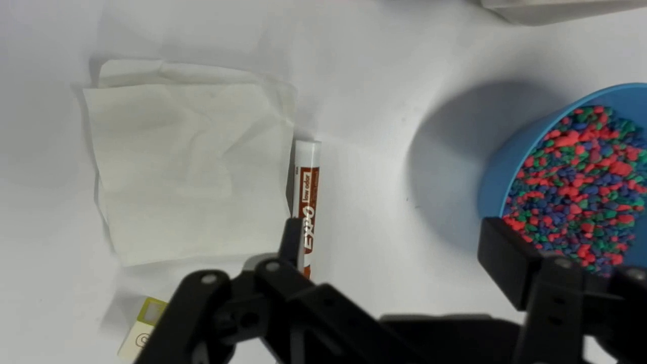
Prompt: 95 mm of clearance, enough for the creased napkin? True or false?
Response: false

